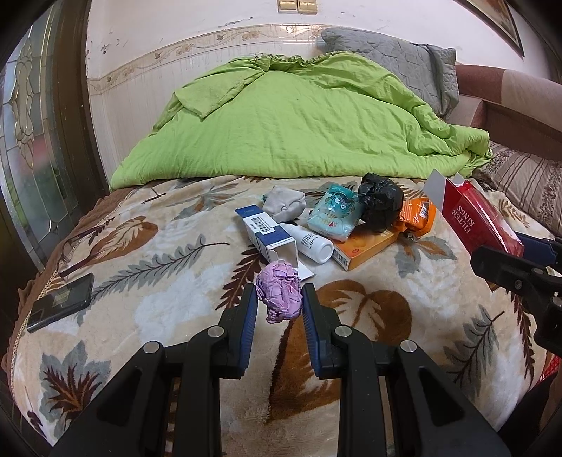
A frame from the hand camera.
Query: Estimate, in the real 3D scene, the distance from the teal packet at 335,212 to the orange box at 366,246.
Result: 2.2 inches
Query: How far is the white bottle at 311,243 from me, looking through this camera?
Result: 9.7 inches
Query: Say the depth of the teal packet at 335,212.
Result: 10.0 inches
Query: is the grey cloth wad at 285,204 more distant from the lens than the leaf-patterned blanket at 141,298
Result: yes
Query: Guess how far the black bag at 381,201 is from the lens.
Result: 8.4 inches
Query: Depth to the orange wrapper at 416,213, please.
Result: 9.7 inches
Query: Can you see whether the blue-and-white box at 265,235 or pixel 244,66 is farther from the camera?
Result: pixel 244,66
